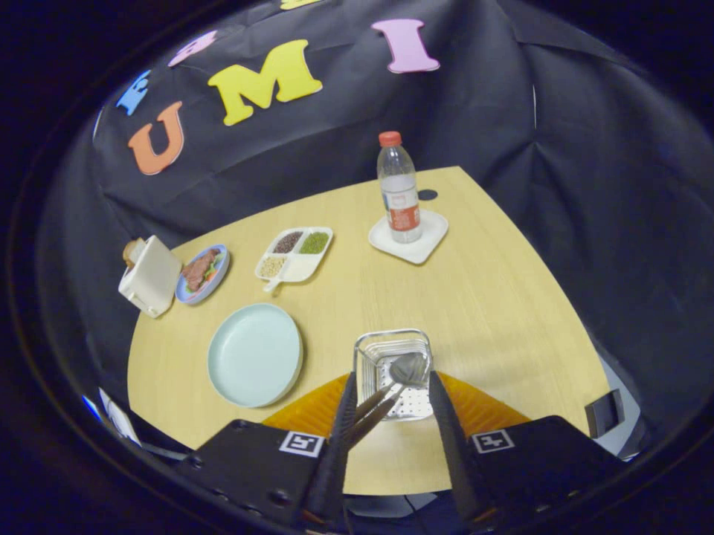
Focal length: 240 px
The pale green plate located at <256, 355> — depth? 35.6 centimeters
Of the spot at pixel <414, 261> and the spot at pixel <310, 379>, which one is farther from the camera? The spot at pixel <414, 261>
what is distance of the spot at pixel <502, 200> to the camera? 81.5 centimeters
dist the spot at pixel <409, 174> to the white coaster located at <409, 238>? 14.2 centimeters
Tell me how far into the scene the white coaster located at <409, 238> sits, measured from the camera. 43.2 centimeters
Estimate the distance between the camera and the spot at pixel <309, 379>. 30.8 centimeters
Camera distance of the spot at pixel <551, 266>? 73.9 centimeters
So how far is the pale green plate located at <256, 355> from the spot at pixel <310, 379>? 11.5 centimeters
